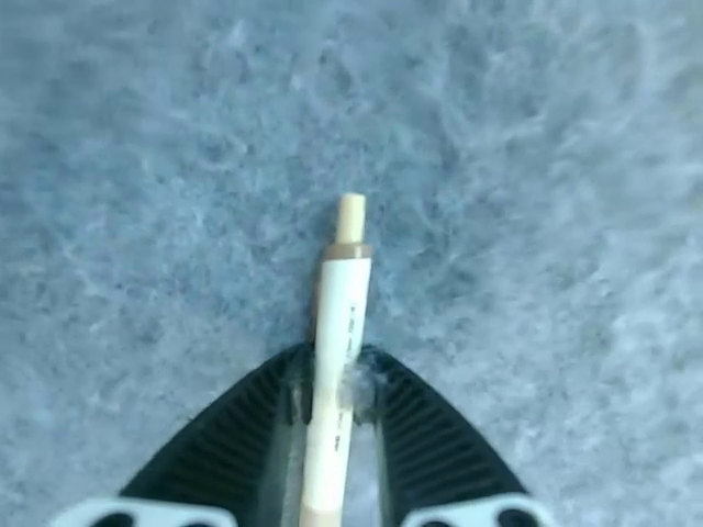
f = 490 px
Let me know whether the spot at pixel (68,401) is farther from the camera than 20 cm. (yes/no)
no
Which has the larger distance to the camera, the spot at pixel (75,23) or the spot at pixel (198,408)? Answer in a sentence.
I think the spot at pixel (198,408).
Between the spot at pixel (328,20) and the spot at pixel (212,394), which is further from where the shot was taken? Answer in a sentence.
I think the spot at pixel (212,394).
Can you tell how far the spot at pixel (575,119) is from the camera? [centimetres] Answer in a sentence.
The depth is 10.1 cm.
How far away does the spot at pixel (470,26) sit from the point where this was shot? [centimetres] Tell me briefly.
9.5 cm or so.
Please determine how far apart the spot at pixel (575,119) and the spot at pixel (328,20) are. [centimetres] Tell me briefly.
roughly 5.3 cm
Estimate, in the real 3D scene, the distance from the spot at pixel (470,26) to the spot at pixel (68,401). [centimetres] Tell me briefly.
About 12.0 cm.
